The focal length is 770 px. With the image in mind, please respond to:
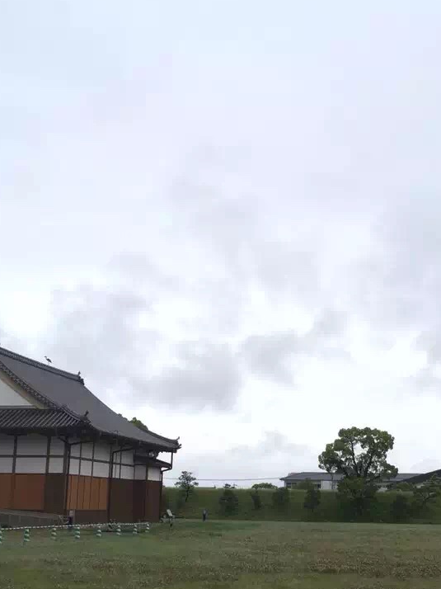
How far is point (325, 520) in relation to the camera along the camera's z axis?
61.9m

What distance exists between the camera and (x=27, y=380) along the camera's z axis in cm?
4385

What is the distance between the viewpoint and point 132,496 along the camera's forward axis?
48.5 m

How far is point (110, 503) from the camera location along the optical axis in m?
44.9

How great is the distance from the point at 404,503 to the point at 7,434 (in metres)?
35.9

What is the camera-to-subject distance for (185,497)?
218 feet

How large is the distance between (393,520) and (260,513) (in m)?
11.1

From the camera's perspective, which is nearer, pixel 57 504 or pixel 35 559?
pixel 35 559

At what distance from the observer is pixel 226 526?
40.5 m

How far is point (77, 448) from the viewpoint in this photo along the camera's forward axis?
133ft

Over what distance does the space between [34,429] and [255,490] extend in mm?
31906

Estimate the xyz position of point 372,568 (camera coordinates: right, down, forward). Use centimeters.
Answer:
(409, 744, 2014)

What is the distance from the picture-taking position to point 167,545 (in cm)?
2700

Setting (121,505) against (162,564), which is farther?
(121,505)

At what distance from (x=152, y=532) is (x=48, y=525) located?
540 cm

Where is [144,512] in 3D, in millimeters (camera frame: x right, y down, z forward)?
(-4905, 14175, 49403)

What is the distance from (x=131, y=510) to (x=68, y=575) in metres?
31.1

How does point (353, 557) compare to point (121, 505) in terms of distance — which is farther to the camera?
point (121, 505)

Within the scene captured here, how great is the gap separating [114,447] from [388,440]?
28.8 metres

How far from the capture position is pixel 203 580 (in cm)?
1760

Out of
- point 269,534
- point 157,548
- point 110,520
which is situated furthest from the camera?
point 110,520

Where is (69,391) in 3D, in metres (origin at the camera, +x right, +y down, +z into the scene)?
(-9.50, 6.24, 49.28)

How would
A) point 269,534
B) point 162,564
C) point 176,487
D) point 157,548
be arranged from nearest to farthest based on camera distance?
point 162,564 → point 157,548 → point 269,534 → point 176,487
